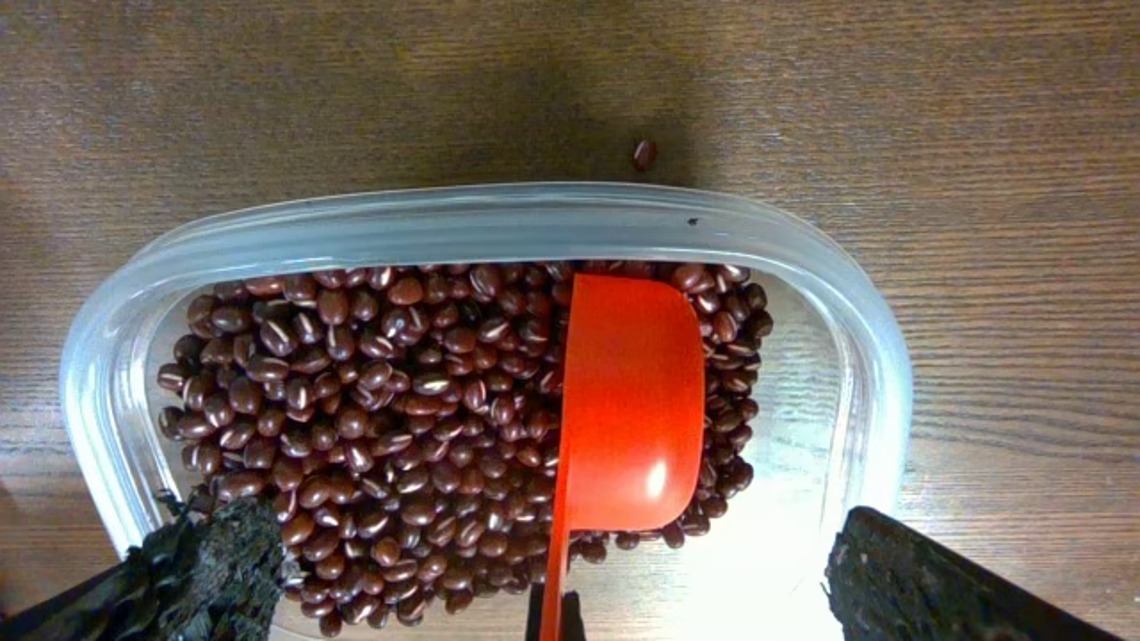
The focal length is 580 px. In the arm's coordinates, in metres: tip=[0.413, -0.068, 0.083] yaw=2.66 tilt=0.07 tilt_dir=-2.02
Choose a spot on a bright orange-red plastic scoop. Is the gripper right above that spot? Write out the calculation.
Bright orange-red plastic scoop: pixel (635, 357)
Spot straight below the gripper: (565, 463)
Offset right in the picture: about 0.013 m
Offset up in the picture: about 0.018 m
Picture right, in the arm's axes = (cos(yaw), sin(yaw)) = (cos(2.66), sin(2.66)) = (-0.886, 0.463)
Picture up, in the arm's axes = (-sin(yaw), cos(yaw)) = (-0.463, -0.886)
Move = offset right * picture right + offset up * picture up = 0.013 * (-0.886, 0.463) + 0.018 * (-0.463, -0.886) = (-0.020, -0.010) m
Target = tip + move = (0.413, -0.068) + (-0.020, -0.010) = (0.393, -0.078) m
Distance to move = sqrt((-0.020)^2 + (-0.010)^2) = 0.022 m
Lined up (within 0.02 m)? 0.022 >= 0.02, so no
